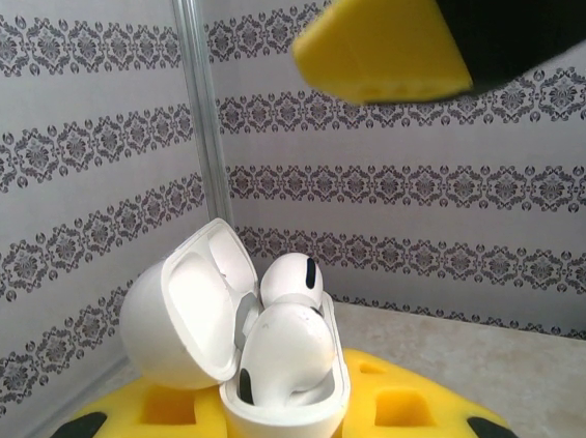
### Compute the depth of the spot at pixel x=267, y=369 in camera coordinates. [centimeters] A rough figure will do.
~6 cm

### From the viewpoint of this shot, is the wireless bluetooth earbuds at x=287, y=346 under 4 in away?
yes

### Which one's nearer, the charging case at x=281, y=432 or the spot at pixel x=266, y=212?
the charging case at x=281, y=432

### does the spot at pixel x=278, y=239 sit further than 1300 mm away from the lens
no

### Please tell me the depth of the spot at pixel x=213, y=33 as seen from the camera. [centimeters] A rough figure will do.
~75 cm

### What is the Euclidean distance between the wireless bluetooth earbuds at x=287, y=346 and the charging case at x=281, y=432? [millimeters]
~12 mm

